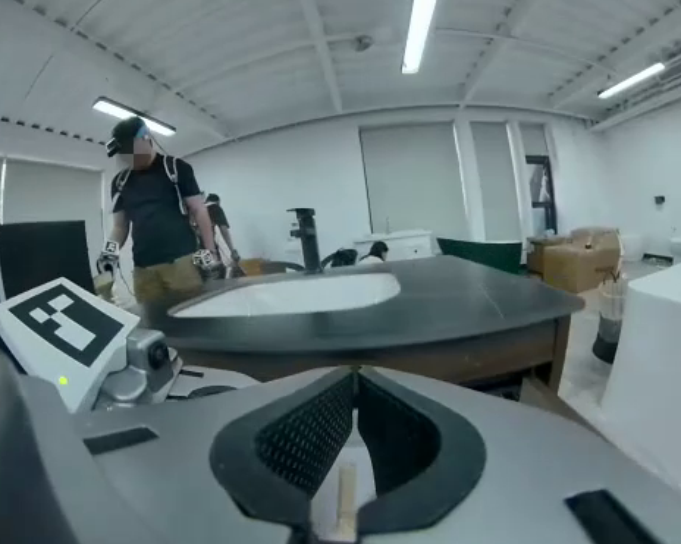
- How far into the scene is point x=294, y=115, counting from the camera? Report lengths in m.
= 2.92
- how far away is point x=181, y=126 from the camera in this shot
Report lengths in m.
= 2.74
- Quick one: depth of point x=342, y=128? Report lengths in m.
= 3.05
